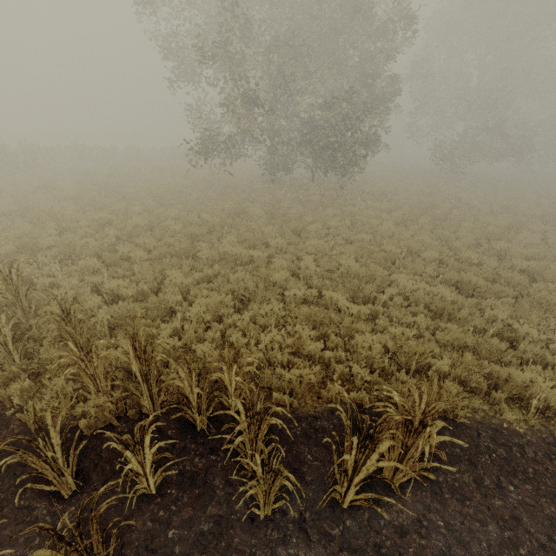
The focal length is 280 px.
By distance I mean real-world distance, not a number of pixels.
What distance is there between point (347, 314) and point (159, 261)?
5.89 metres

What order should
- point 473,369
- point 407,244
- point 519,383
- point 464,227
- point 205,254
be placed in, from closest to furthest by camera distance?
point 519,383 < point 473,369 < point 205,254 < point 407,244 < point 464,227

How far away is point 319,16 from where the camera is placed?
16.0m

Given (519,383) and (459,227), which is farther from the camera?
(459,227)

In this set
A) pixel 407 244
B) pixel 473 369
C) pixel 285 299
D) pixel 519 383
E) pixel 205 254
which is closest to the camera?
pixel 519 383

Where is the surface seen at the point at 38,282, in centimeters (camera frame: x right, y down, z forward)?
(-615, 12, 714)

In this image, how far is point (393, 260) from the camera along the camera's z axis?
9.26 metres

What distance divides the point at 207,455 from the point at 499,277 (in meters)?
10.1

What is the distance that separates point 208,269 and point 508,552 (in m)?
7.63

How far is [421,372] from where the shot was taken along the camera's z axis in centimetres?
553

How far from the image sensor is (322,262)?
28.5ft

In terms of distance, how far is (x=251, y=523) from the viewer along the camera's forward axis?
130 inches

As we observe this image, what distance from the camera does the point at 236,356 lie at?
5.64 metres

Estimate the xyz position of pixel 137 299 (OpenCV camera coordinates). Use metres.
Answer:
(-3.63, 0.55, 7.18)

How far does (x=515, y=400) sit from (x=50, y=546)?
6.76m

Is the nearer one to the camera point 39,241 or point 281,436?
point 281,436

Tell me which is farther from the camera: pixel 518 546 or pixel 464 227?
pixel 464 227

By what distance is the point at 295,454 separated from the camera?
4020 millimetres

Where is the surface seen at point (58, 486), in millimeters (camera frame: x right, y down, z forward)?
(-2581, 2459, 3271)

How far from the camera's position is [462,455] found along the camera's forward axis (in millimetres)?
4133

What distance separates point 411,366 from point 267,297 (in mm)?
3611

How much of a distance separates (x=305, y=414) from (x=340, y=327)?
2053 millimetres

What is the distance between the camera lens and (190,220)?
39.5ft
